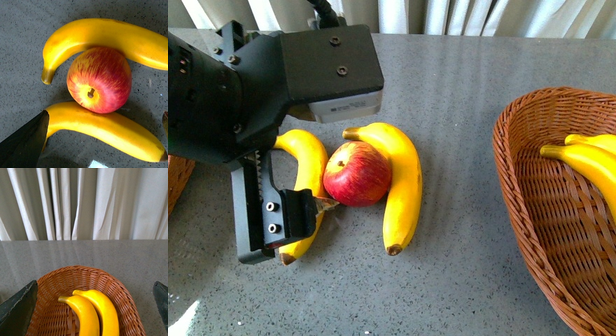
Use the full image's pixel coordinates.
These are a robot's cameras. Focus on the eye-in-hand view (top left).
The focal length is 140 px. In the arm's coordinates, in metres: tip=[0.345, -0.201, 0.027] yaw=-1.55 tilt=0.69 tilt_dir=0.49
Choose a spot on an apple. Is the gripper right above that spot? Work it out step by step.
Apple: at (99, 79)
Going straight down, the gripper lands at: (115, 110)
Offset right in the image ~ -0.011 m
Offset up in the image ~ 0.030 m
Image right, in the arm's axes = (cos(yaw), sin(yaw)) = (cos(-1.55), sin(-1.55)) = (0.021, -1.000)
Image up, in the arm's axes = (-sin(yaw), cos(yaw)) = (1.000, 0.021)
Move = offset right * image right + offset up * image up = -0.011 * (0.021, -1.000) + 0.030 * (1.000, 0.021) = (0.030, 0.012) m
Target = tip + move = (0.345, -0.201) + (0.030, 0.012) = (0.375, -0.189) m
Length of the move = sqrt(0.030**2 + 0.012**2) = 0.032 m
Lined up (within 0.02 m)? 0.032 >= 0.02, so no
